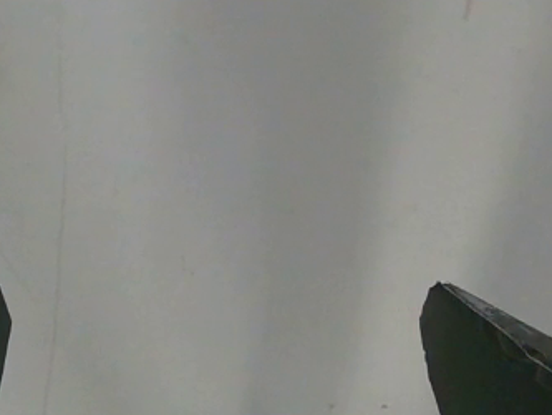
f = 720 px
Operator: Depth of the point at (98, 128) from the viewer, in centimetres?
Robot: Approximately 36.7 centimetres.
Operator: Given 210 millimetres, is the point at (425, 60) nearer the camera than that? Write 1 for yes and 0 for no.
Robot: 0
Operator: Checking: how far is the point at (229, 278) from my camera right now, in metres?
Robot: Somewhere near 0.368 metres.
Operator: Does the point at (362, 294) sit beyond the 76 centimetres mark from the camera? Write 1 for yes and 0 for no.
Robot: 0
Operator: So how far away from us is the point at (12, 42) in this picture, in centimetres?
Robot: Approximately 36.6 centimetres.
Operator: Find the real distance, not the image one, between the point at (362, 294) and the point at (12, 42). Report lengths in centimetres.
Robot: My estimate is 22.4 centimetres.
